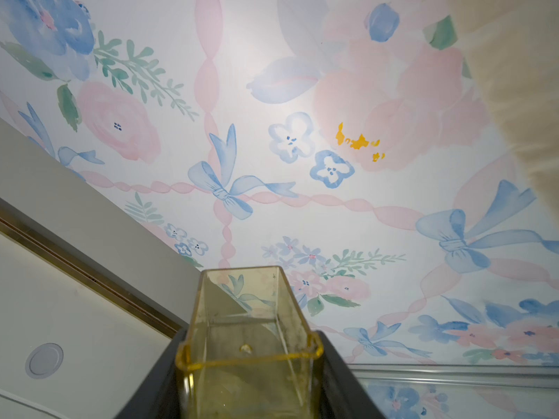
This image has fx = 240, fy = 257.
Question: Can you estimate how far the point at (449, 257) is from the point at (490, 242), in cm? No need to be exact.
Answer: 6

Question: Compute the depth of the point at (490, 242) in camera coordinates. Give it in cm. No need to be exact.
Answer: 38

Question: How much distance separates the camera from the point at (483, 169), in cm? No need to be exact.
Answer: 32

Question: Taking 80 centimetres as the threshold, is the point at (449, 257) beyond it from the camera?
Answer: nope

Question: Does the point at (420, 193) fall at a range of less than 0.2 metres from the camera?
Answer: nope

